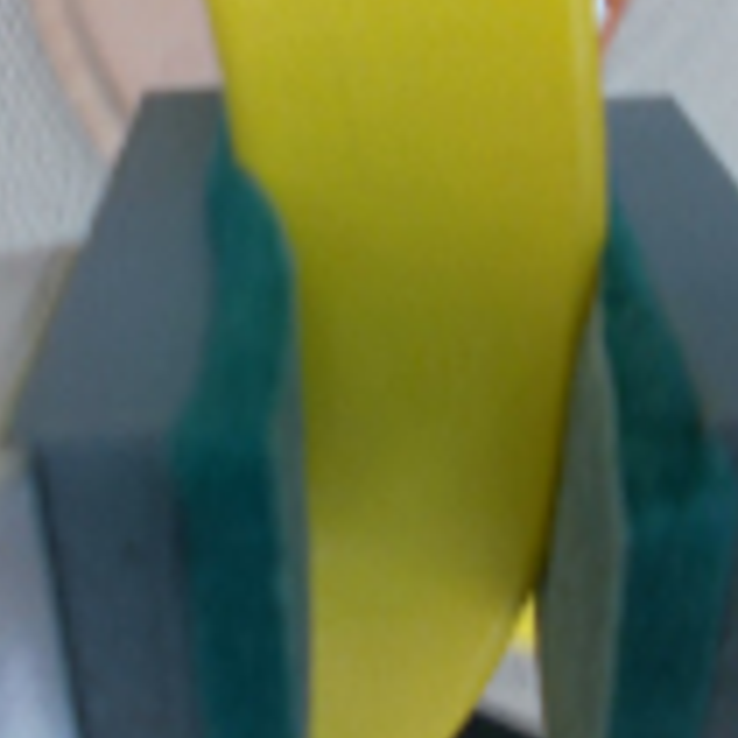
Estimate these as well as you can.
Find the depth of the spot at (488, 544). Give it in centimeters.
6.9 cm
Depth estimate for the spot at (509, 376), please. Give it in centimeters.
6.5 cm
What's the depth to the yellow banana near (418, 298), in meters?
0.063 m
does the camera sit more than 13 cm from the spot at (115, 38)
yes
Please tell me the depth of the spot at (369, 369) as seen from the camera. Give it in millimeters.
64 mm
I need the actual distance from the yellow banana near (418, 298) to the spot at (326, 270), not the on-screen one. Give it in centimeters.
0.7 cm
